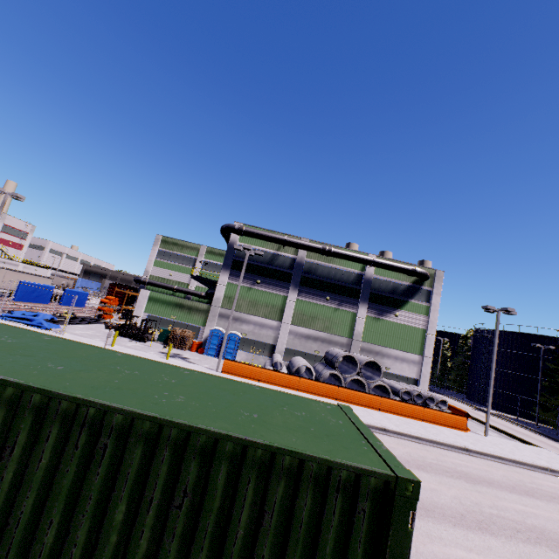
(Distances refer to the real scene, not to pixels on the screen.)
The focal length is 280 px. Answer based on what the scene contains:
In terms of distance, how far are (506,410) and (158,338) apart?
49571 millimetres

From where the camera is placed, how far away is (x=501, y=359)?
43688 millimetres

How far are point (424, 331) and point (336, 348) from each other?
10924mm

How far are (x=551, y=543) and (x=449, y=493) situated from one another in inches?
111

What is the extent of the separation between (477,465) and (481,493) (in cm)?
406

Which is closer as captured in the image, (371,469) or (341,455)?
(371,469)

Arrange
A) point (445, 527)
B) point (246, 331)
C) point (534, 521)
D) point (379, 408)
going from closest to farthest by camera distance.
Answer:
point (445, 527) < point (534, 521) < point (379, 408) < point (246, 331)

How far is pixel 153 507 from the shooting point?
2.31 metres

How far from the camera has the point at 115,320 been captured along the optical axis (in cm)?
3975

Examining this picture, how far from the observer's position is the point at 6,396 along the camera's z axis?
7.96 ft

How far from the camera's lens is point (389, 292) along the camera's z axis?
105 feet

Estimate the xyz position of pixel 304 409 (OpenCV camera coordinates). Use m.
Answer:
(0.34, 1.76, 3.79)

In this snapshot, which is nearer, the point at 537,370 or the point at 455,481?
the point at 455,481

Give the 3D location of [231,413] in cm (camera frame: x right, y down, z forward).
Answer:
(-51, 141, 294)

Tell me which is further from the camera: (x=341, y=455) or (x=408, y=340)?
(x=408, y=340)

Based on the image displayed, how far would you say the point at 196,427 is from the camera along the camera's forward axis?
2396 millimetres

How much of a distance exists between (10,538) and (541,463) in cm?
2542

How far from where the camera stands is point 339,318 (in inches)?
1232

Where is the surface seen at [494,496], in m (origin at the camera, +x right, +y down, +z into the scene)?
(8.79, 8.86, 11.41)

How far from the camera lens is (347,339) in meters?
31.0

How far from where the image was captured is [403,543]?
225cm

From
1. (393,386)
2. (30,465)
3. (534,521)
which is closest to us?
(30,465)

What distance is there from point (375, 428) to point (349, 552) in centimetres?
1670
